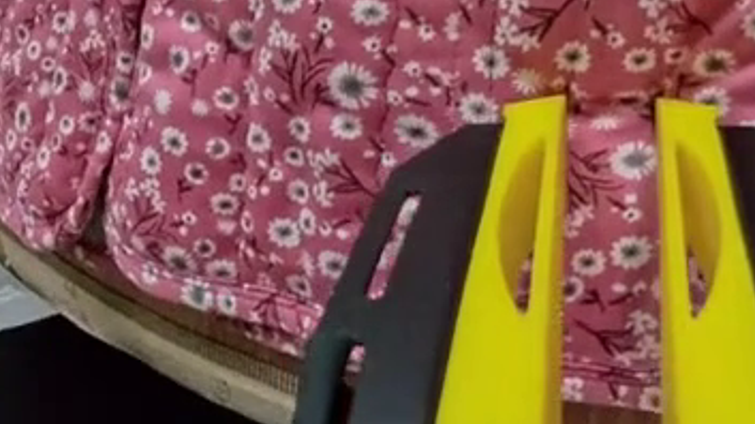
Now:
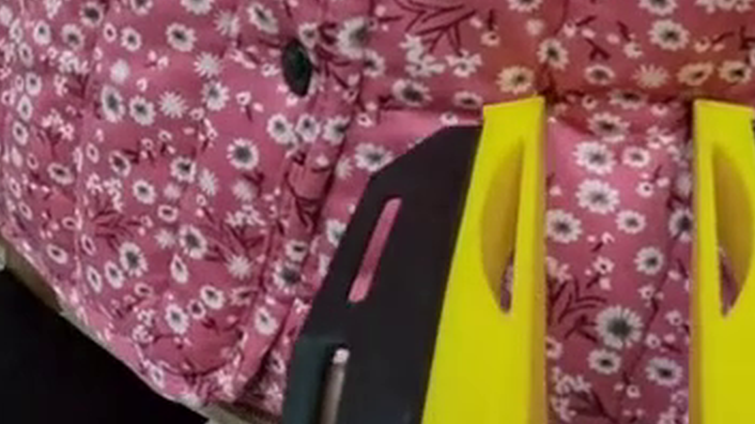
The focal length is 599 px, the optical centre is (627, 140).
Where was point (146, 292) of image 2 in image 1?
[32, 153]
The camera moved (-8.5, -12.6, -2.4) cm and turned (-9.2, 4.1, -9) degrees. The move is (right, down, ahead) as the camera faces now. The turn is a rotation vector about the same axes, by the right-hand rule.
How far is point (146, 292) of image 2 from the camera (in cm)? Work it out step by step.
In image 1: (32, 153)
Lens distortion: too large to triangulate
Estimated depth ≈ 18.8 cm
